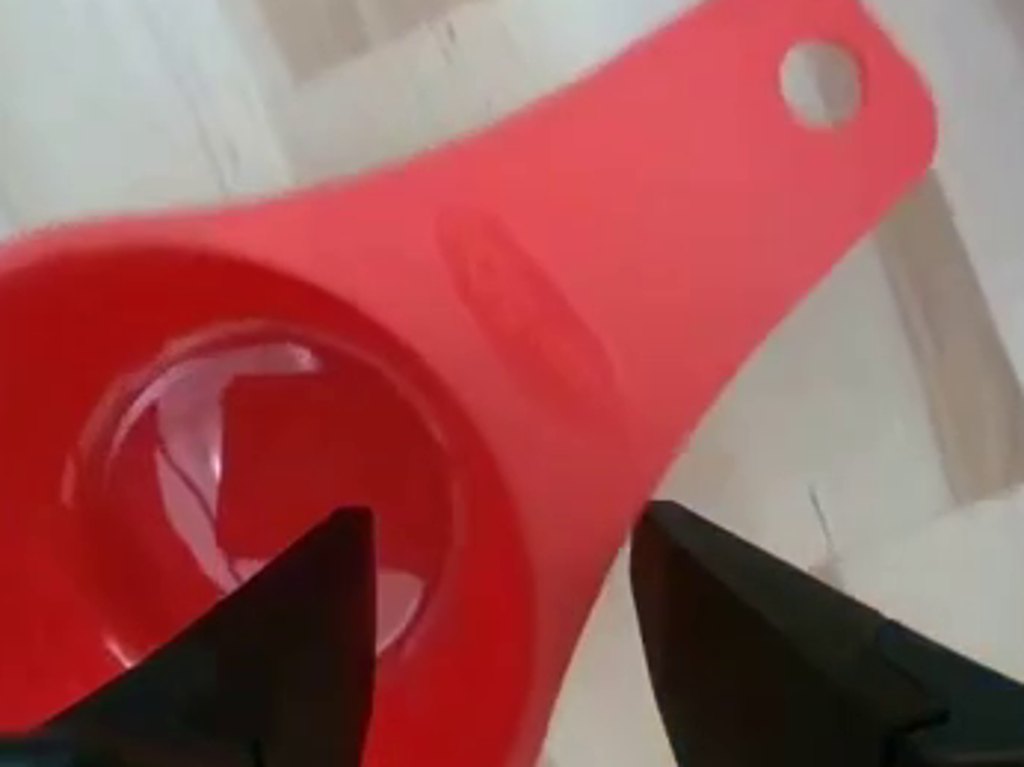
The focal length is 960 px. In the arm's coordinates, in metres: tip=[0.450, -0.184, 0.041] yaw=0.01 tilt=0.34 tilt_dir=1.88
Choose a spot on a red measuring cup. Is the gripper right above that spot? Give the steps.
Red measuring cup: at (436, 342)
Spot straight below the gripper: (502, 548)
Offset right in the picture ≈ -0.007 m
Offset up in the picture ≈ 0.023 m
Picture right, in the arm's axes = (cos(yaw), sin(yaw)) = (cos(0.01), sin(0.01)) = (1.000, 0.010)
Picture up, in the arm's axes = (-sin(yaw), cos(yaw)) = (-0.010, 1.000)
Move = offset right × picture right + offset up × picture up = -0.007 × (1.000, 0.010) + 0.023 × (-0.010, 1.000) = (-0.007, 0.023) m
Target = tip + move = (0.450, -0.184) + (-0.007, 0.023) = (0.443, -0.161) m
Distance to move = √((-0.007)² + 0.023²) = 0.024 m
Lined up (within 0.02 m)? 0.024 ≥ 0.02, so no
